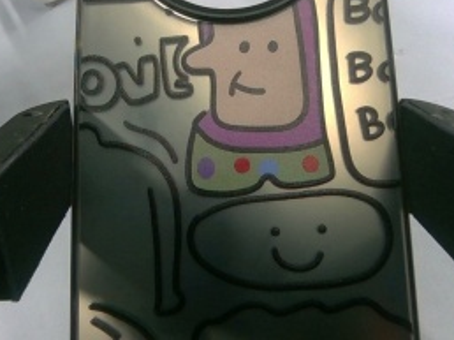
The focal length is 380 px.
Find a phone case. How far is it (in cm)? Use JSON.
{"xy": [240, 217], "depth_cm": 9.1}
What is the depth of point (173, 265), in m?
0.09
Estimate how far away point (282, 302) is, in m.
0.09
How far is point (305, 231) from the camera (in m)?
0.09
